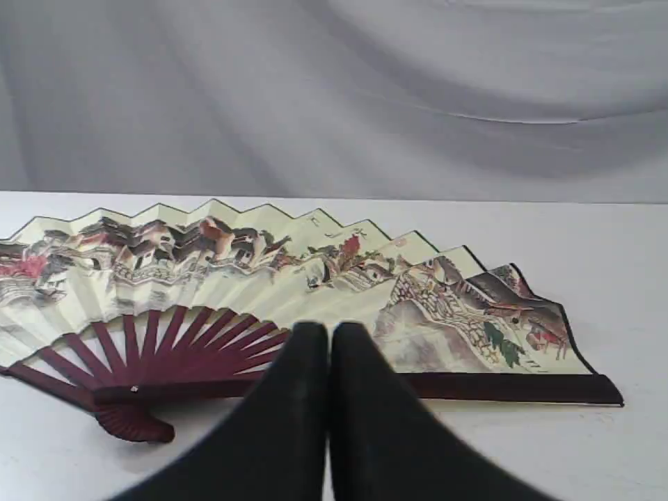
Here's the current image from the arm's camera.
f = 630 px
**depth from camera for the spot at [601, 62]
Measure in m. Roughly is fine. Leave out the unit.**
1.46

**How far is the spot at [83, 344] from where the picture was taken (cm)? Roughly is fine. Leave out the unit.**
46

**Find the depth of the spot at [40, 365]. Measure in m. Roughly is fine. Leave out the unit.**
0.44

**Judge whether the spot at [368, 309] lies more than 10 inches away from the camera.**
Yes.

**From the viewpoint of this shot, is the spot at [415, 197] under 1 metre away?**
No.

